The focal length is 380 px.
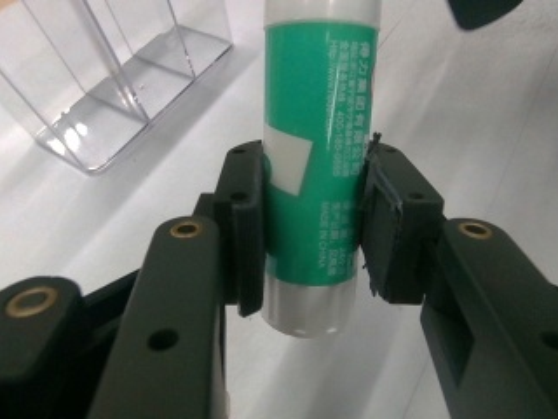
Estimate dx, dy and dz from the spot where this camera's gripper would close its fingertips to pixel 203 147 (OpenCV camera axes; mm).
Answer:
(-47, -29, 96)

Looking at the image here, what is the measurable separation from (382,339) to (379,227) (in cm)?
8.0

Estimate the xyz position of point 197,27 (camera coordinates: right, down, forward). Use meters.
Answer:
(-0.047, -0.106, 0.220)

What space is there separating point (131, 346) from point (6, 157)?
0.744 ft

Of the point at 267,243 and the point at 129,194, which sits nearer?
the point at 267,243

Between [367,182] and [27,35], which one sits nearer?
[367,182]

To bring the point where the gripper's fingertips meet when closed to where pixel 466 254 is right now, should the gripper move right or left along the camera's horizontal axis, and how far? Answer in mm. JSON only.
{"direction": "right", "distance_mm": 23}

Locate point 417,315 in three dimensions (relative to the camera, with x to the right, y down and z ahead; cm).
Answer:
(5.3, 4.0, 14.3)

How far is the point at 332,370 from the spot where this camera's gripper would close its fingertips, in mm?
70

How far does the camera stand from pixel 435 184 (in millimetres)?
173

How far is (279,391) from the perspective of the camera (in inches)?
5.31

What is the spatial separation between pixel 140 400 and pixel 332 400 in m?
0.109

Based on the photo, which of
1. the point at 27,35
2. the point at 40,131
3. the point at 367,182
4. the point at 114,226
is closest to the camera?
the point at 367,182

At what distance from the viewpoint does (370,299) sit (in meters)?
0.149

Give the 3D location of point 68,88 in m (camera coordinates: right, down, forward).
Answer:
(-0.094, -0.054, 0.169)

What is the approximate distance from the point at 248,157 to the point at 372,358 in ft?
0.300

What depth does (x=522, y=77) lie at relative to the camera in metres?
0.204

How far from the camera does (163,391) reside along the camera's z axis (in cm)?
3.8

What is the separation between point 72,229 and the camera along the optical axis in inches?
7.26

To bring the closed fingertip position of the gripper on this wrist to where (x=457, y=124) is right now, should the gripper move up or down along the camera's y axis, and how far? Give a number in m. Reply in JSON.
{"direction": "up", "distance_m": 0.038}

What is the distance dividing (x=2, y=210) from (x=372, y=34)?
205 millimetres

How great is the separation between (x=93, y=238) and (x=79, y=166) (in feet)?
0.146

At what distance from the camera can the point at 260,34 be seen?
0.830 feet

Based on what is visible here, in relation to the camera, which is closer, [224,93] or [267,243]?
[267,243]

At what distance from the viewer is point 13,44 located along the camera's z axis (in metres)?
0.144

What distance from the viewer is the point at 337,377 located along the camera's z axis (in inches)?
5.31

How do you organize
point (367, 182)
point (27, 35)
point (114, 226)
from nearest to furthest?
1. point (367, 182)
2. point (27, 35)
3. point (114, 226)
